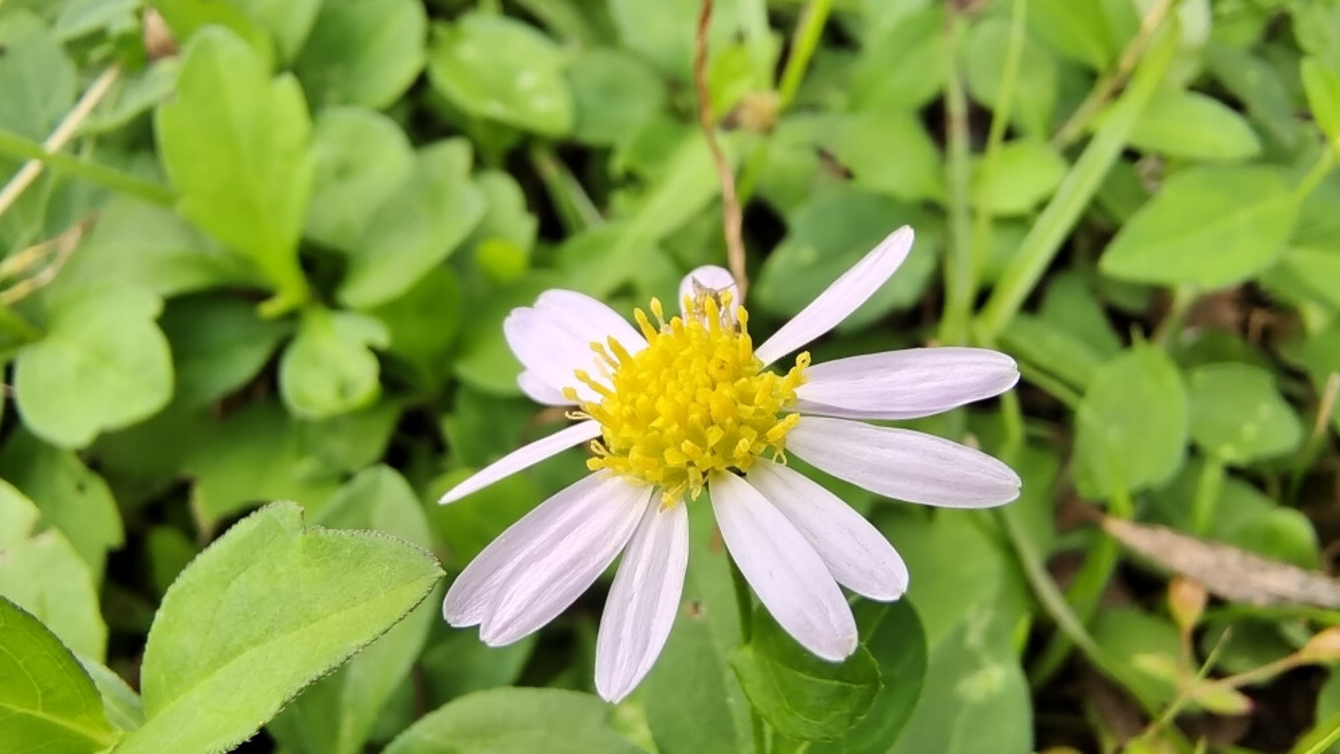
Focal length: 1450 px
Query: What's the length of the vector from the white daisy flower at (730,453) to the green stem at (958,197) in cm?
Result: 3.2 cm.
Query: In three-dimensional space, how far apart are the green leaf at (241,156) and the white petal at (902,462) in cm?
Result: 4.4 cm.
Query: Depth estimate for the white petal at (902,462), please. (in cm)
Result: 5.8 cm.
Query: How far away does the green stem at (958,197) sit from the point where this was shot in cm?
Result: 8.6 cm.
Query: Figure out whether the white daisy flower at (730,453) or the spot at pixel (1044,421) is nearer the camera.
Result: The white daisy flower at (730,453).
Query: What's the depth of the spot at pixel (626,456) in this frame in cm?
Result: 6.3 cm.
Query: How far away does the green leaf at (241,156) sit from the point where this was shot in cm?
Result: 8.1 cm.
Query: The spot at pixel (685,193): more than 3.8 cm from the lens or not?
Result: Yep.
